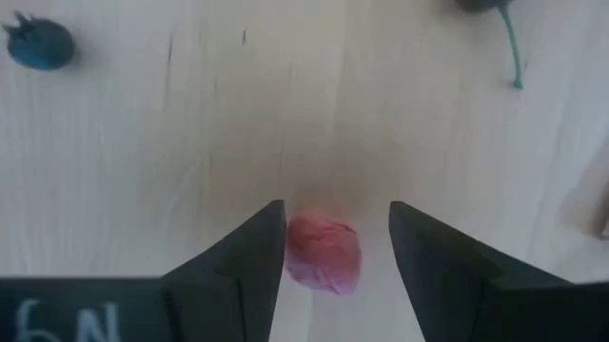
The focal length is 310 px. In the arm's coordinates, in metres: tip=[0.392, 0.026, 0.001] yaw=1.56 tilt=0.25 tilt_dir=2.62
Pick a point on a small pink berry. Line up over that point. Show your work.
Small pink berry: at (324, 251)
Going straight down, the gripper lands at: (335, 224)
Gap right in the image ≈ -0.005 m
Gap up in the image ≈ -0.007 m
Image right, in the arm's axes = (cos(yaw), sin(yaw)) = (cos(1.56), sin(1.56)) = (0.011, 1.000)
Image up, in the arm's axes = (-sin(yaw), cos(yaw)) = (-1.000, 0.011)
Move = gap right × image right + gap up × image up = -0.005 × (0.011, 1.000) + (-0.007) × (-1.000, 0.011) = (0.007, -0.005) m
New position = tip + move = (0.392, 0.026) + (0.007, -0.005) = (0.399, 0.021) m
Length of the move = √(0.007² + (-0.005)²) = 0.009 m
Lined up before the move (within 0.02 m)? 0.009 < 0.02, so yes
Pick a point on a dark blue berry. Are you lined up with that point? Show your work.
Dark blue berry: at (41, 46)
Going straight down, the gripper lands at: (335, 224)
Gap right in the image ≈ -0.086 m
Gap up in the image ≈ 0.056 m
Image right, in the arm's axes = (cos(yaw), sin(yaw)) = (cos(1.56), sin(1.56)) = (0.011, 1.000)
Image up, in the arm's axes = (-sin(yaw), cos(yaw)) = (-1.000, 0.011)
Move = gap right × image right + gap up × image up = -0.086 × (0.011, 1.000) + 0.056 × (-1.000, 0.011) = (-0.057, -0.085) m
New position = tip + move = (0.392, 0.026) + (-0.057, -0.085) = (0.335, -0.059) m
Length of the move = √((-0.057)² + (-0.085)²) = 0.102 m
Lined up (within 0.02 m)? 0.102 ≥ 0.02, so no
